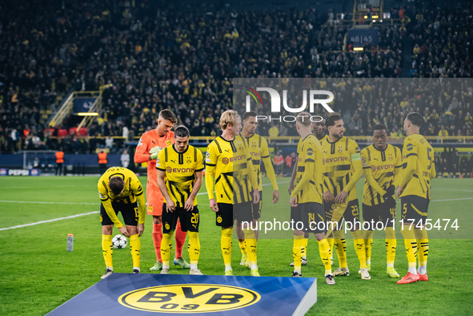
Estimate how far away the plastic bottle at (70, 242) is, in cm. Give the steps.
Endpoints: (70, 233), (69, 251)
Actual size: about 31.1 cm
Size in pixels = sqrt((70 - 69)^2 + (251 - 233)^2) = 18 px
Focal length: about 580 px
Depth = focal length * actual size / size in pixels = 580 * 31.1 / 18 = 1002.1 cm
